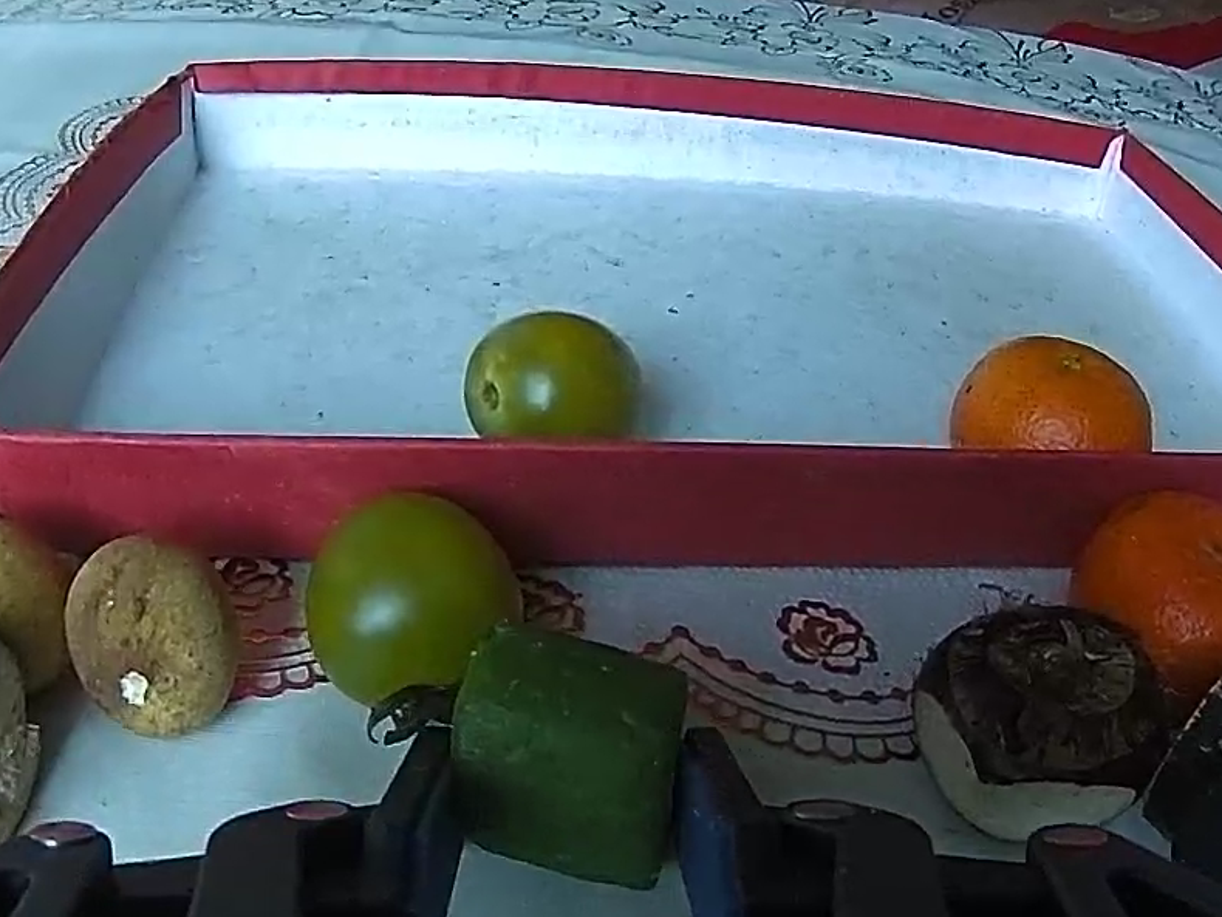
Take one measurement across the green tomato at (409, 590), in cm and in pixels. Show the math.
Real size ≈ 3.3 cm
Edges: (328, 679), (475, 520)
Size in the image = √((475 − 328)² + (679 − 520)²) = 217 px
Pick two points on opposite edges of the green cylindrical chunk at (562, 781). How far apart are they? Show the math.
Real size ≈ 3.0 cm
Edges: (548, 869), (586, 640)
Size in the image = √((586 − 548)² + (869 − 640)²) = 232 px
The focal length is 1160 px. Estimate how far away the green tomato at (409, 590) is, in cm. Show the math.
Depth = focal length × real size / size in the image = 1160 × 3.3 / 217 = 17.6 cm
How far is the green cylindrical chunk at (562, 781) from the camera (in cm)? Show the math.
Depth = focal length × real size / size in the image = 1160 × 3.0 / 232 = 15.0 cm
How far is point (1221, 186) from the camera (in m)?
0.443
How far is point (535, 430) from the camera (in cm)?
21.4
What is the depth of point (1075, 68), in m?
0.581
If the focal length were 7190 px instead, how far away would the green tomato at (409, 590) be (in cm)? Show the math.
Depth = focal length × real size / size in the image = 7190 × 3.3 / 217 = 109.3 cm
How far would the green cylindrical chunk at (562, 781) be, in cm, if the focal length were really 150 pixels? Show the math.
Depth = focal length × real size / size in the image = 150 × 3.0 / 232 = 1.9 cm
